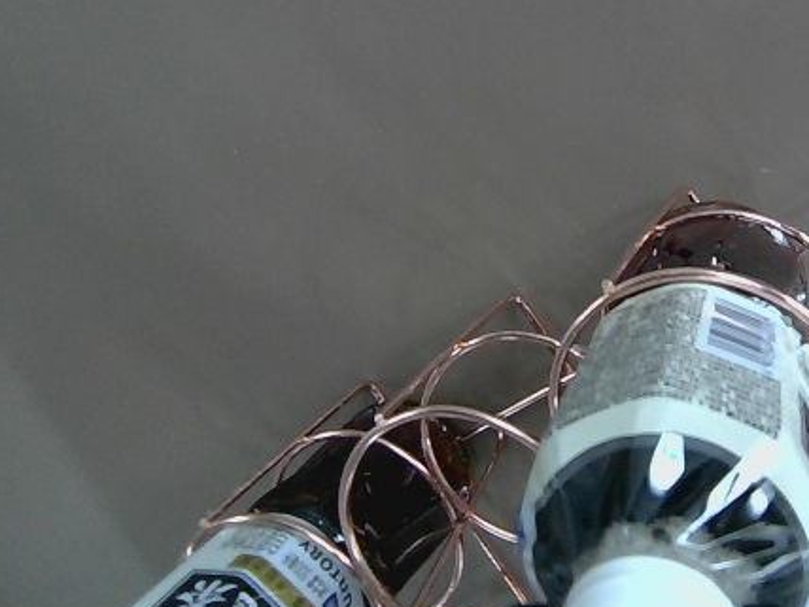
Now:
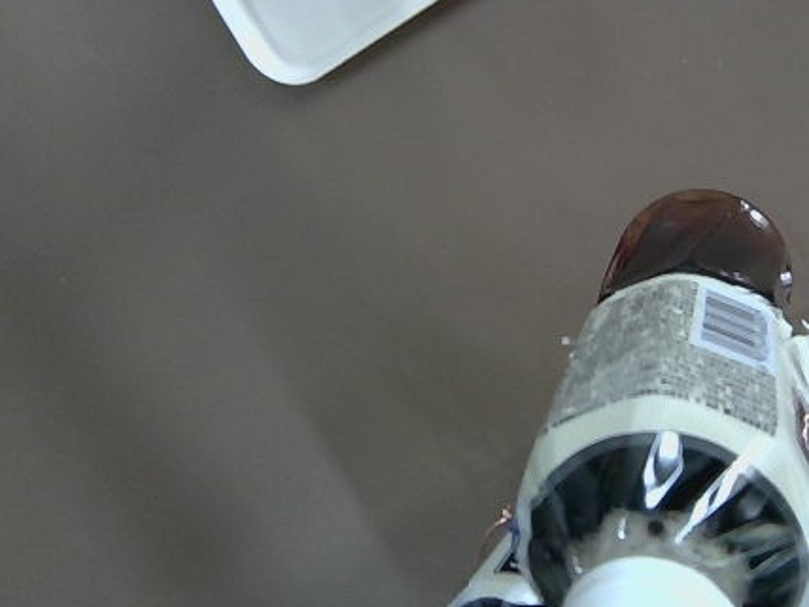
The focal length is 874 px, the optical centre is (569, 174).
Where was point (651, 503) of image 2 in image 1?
moved
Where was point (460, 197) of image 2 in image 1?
[196, 61]
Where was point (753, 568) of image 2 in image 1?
moved
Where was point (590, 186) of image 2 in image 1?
[376, 48]
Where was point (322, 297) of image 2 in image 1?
[18, 200]
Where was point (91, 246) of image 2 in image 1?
out of view
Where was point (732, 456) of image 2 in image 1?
moved
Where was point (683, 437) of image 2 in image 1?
moved
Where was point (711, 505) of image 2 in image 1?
moved
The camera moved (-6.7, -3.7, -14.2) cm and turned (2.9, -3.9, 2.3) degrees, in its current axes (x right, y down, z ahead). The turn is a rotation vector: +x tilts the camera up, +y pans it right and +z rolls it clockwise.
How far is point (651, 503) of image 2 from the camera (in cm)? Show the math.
In image 1: it moved, so can't triangulate
Depth by eye: about 16.5 cm
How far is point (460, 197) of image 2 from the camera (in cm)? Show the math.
In image 1: (196, 61)
Lens distortion: small
Corrected for the turn = (196, 61) rotated by (-2.9, 3.9, -2.3) degrees = (263, 121)
Shift in x = 263 - 460 = -197 px
Pixels from centre = 263 - 569 = -306 px
Depth = (focal length * move right - pixels from centre * move ahead) / shift = (874 * (-6.7) - (-306) * (-14.2)) / (-197) = (-5855.8 - 4345.2) / (-197) = -10201 / (-197) = 51.8 cm
